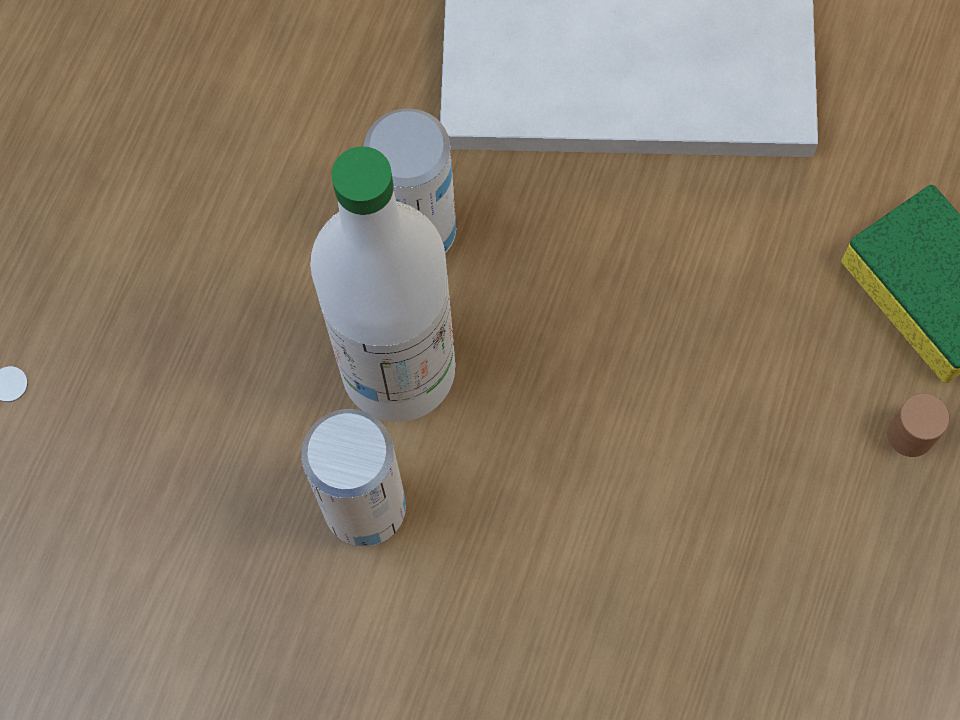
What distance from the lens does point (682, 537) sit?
3.612 ft

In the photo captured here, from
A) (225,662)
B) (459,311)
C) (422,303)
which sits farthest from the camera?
(459,311)

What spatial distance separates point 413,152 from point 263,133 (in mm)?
193

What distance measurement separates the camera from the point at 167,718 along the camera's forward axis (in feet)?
3.506

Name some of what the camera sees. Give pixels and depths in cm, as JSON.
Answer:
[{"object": "sponge", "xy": [916, 275], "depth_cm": 111.7}, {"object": "cylinder", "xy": [918, 424], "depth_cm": 108.0}]

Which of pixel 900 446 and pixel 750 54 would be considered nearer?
pixel 900 446

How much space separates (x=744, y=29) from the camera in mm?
1195

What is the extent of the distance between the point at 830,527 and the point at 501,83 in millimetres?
374

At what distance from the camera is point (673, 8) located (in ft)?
3.940

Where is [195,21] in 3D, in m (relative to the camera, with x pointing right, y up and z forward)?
(-0.203, 0.242, 1.229)

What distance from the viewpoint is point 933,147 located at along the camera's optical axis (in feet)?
3.895

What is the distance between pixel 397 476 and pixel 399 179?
17.9 cm

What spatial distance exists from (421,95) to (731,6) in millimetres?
225

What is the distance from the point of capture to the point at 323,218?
1177 millimetres

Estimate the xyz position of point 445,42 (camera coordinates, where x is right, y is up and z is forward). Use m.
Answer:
(-0.024, 0.221, 1.195)

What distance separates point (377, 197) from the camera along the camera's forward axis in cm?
85.4

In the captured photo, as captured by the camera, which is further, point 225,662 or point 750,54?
point 750,54

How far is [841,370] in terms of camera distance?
113.6 cm
